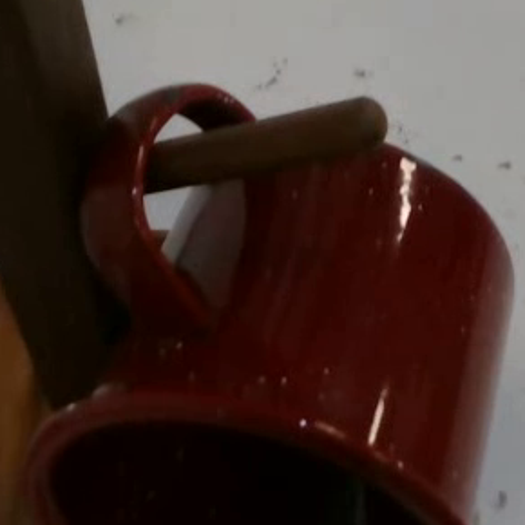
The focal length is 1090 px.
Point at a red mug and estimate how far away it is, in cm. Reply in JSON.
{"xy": [317, 308], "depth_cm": 21.8}
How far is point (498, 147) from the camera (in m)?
0.42
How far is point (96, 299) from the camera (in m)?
0.24
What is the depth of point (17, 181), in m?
0.21
